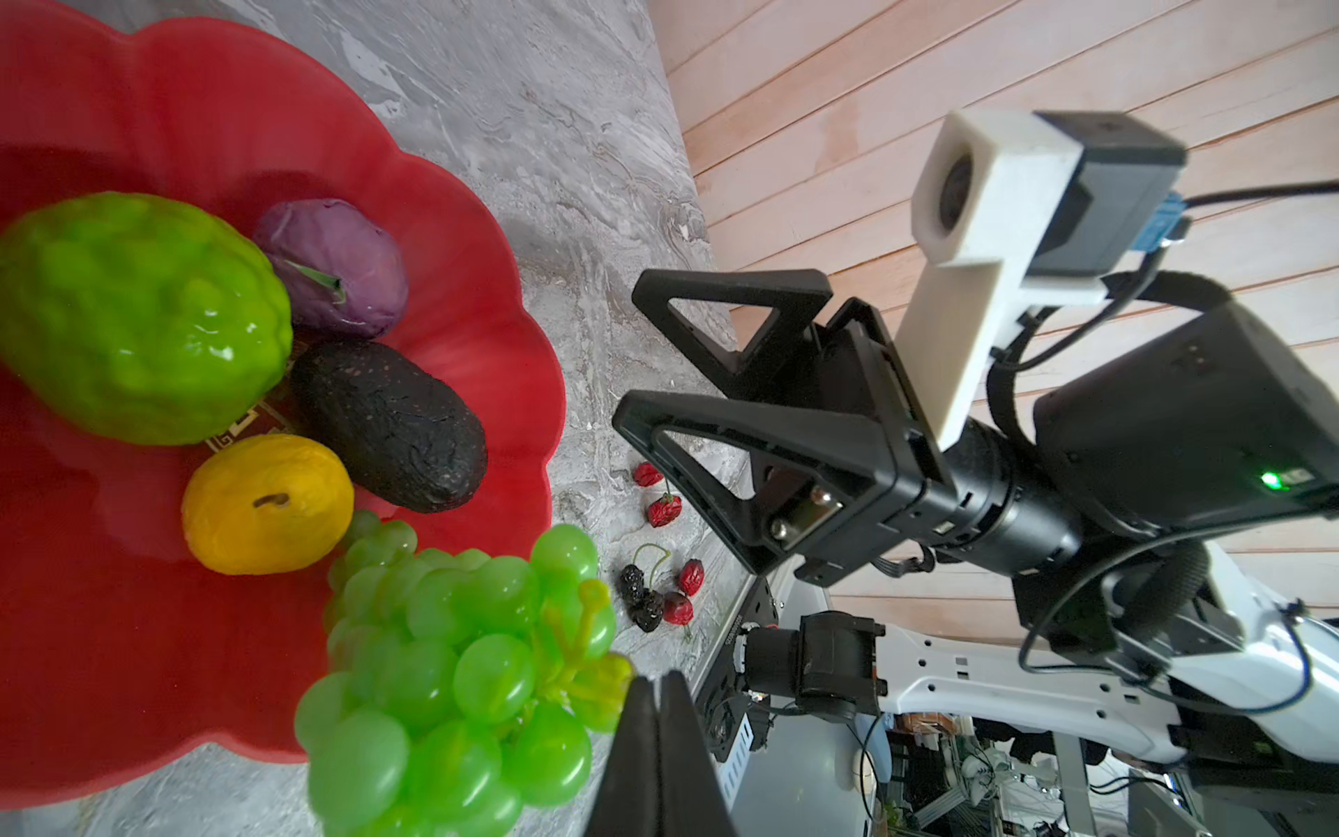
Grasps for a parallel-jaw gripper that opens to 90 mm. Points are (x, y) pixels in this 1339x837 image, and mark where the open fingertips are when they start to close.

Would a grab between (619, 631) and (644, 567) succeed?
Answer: Yes

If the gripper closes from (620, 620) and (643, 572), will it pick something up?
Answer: Yes

